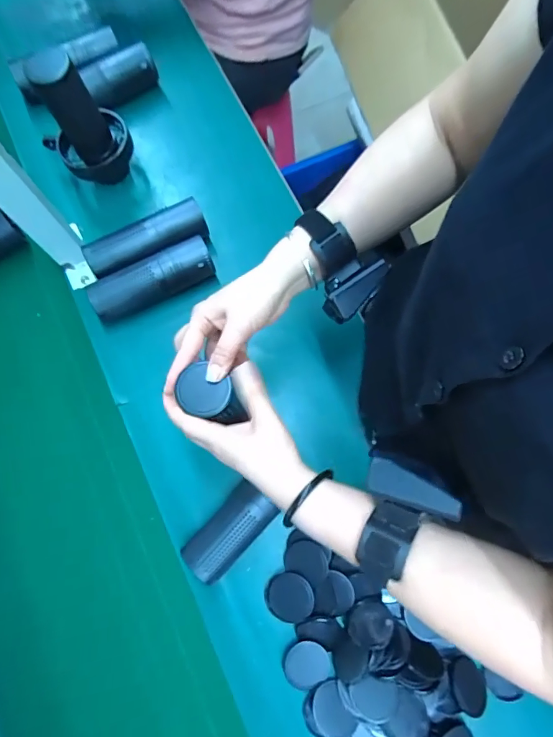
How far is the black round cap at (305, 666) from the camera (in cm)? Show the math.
Edges: (282, 666), (333, 666)
True size ≈ 5.7 cm
Size in pixels = 333 - 282 = 51 px
Focal length ≈ 410 px
Depth = focal length × true size / size in pixels = 410 × 5.7 / 51 = 45.8 cm
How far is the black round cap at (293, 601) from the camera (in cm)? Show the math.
Edges: (290, 572), (290, 624)
True size ≈ 5.9 cm
Size in pixels = 624 - 572 = 52 px
Depth = focal length × true size / size in pixels = 410 × 5.9 / 52 = 46.5 cm
